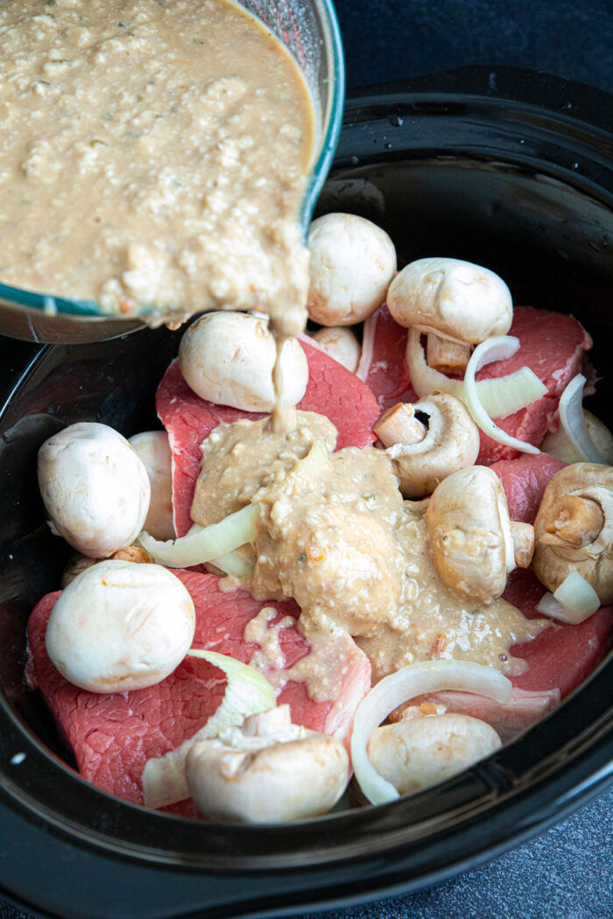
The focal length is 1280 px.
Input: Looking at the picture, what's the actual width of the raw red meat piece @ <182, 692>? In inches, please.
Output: 3.1in.
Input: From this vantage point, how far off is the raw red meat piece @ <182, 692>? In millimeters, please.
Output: 419mm.
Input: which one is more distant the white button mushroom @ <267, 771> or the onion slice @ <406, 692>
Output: The onion slice.
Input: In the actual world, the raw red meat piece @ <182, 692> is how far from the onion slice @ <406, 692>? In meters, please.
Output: 0.073m.
